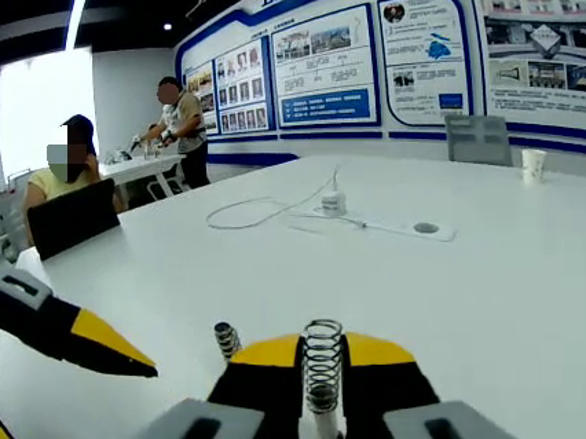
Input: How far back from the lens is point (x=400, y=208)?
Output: 0.511 metres
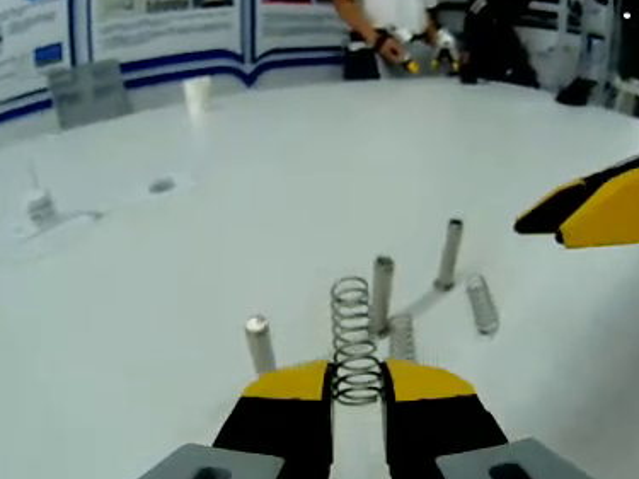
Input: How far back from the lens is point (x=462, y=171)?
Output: 0.480 metres
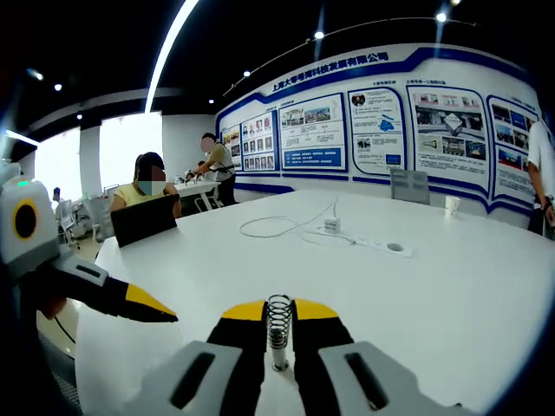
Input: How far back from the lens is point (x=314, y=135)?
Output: 2.381 metres
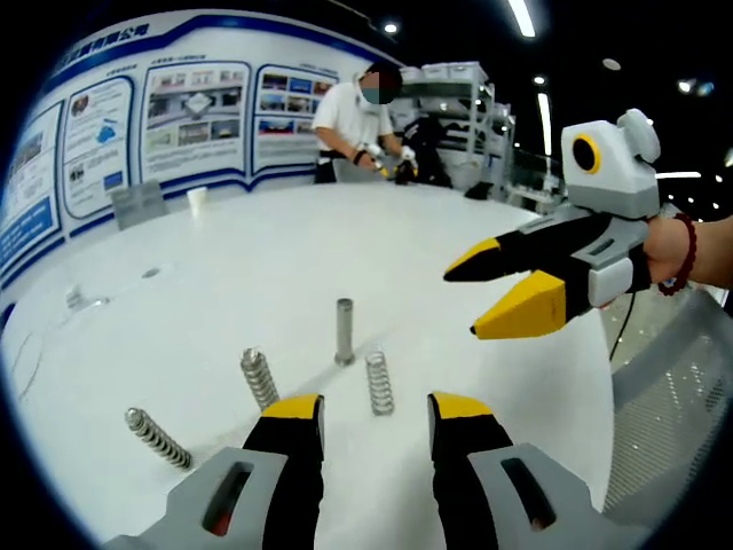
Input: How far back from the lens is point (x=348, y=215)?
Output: 0.615 metres
